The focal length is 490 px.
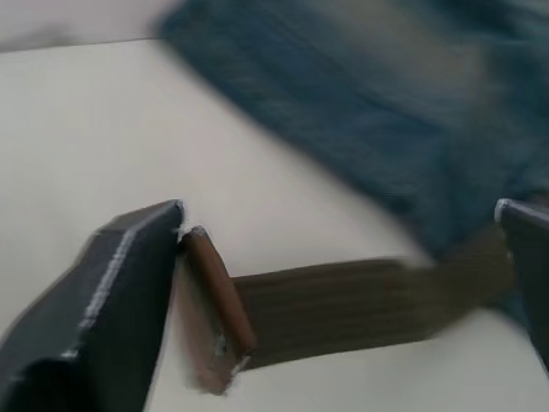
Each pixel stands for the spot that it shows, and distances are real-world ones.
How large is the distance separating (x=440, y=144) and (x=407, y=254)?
0.090 meters

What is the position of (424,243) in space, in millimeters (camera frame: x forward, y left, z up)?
(251, -78, -19)

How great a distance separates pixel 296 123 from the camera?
0.254 meters

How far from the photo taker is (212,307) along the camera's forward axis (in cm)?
10.0

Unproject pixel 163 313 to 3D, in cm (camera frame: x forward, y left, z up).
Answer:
(9.0, 2.0, -1.9)

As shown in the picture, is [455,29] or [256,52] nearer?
[256,52]

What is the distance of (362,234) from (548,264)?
164 millimetres

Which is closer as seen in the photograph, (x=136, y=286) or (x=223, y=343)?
(x=136, y=286)

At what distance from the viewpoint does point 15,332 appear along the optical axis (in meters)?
0.063

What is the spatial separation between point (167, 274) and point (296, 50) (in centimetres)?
21.7

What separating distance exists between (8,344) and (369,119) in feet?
0.799

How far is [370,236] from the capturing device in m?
0.244

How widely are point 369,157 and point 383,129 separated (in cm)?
2.8

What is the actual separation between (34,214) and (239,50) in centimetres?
13.7

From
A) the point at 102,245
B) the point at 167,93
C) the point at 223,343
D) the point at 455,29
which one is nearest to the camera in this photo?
the point at 102,245

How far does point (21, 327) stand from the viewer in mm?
64

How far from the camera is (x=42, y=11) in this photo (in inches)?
8.60

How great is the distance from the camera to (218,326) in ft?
0.333

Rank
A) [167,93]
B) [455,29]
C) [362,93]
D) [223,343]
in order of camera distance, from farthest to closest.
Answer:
[455,29] → [362,93] → [167,93] → [223,343]

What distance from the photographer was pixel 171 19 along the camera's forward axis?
0.248m

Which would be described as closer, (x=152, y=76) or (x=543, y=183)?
(x=152, y=76)

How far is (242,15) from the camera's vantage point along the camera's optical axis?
0.274 m

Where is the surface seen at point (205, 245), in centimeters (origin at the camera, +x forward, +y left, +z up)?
(9.8, 1.3, -0.8)
